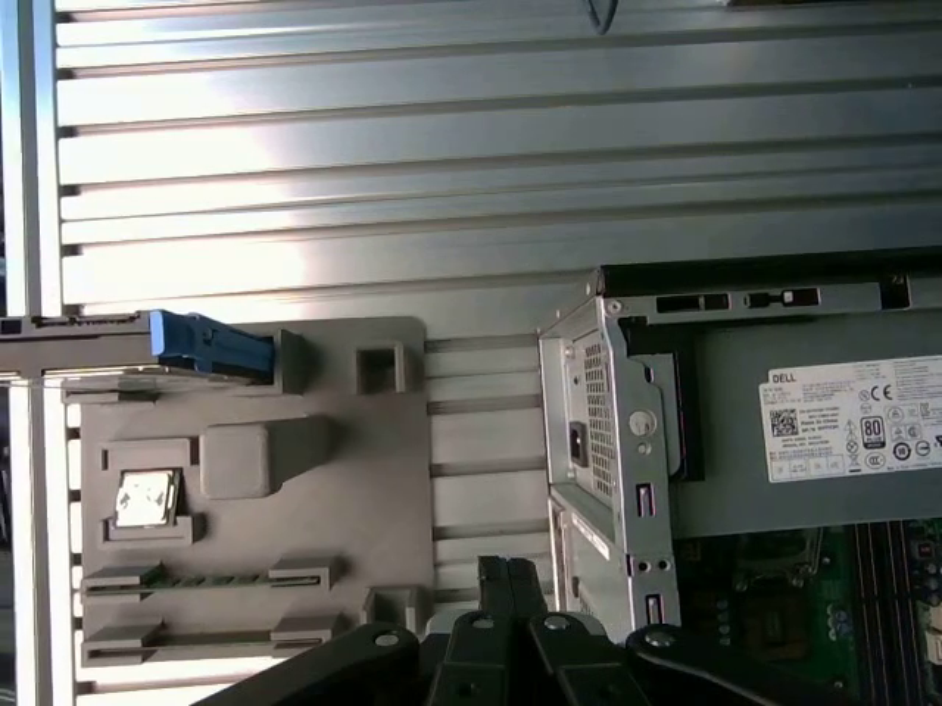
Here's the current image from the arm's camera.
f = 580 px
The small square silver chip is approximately 3 cm in width.
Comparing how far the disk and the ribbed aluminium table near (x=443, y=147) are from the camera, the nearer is the disk.
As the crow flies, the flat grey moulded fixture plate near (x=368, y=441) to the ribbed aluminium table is 20 cm.
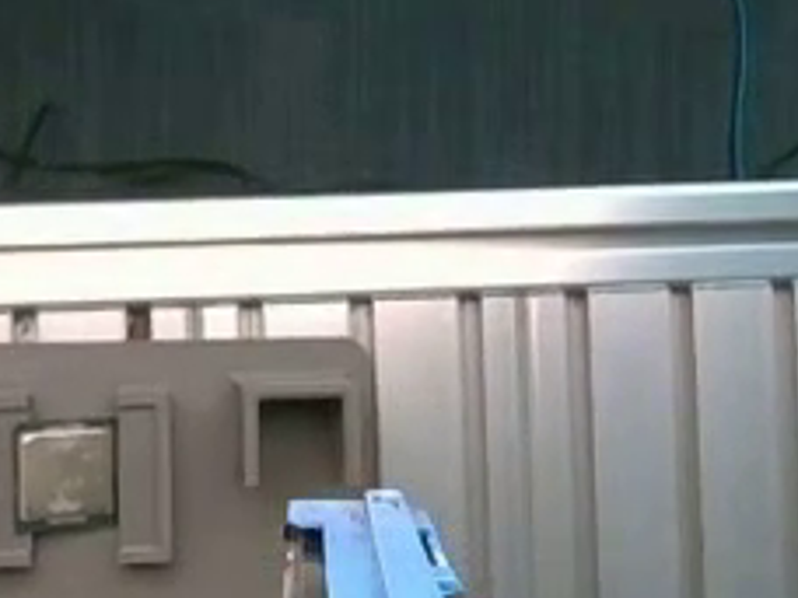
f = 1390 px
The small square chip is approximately 3 cm in width.
